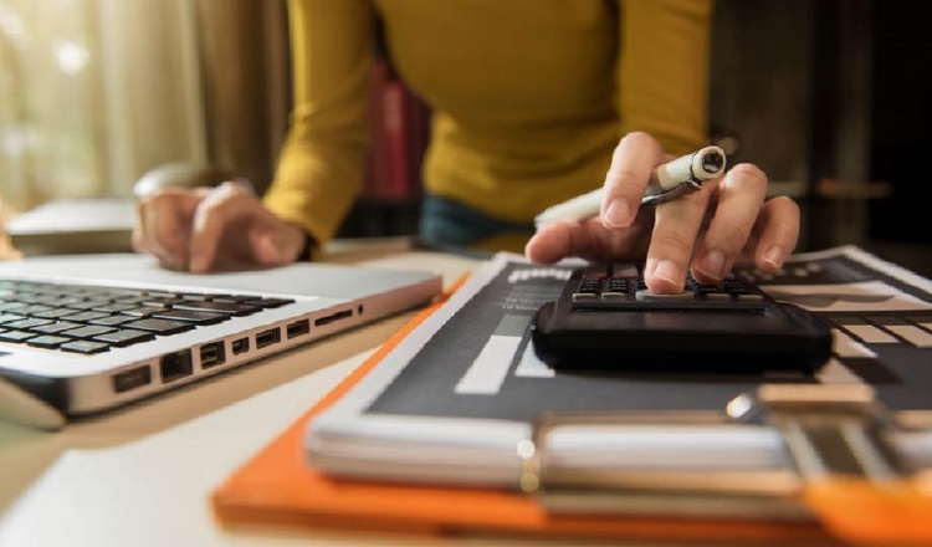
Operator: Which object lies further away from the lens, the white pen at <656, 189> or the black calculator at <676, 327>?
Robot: Probably the white pen.
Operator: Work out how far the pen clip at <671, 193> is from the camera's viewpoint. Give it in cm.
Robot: Depth: 45.3cm.
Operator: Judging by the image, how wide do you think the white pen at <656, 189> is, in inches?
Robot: That'd be about 0.6in.
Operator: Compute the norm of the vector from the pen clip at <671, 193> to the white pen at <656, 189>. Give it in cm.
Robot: approx 1.0cm
